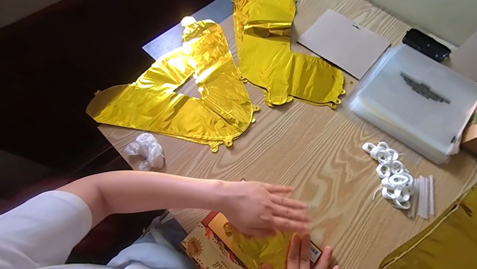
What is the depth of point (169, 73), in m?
0.529
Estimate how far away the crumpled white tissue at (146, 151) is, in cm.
43.5
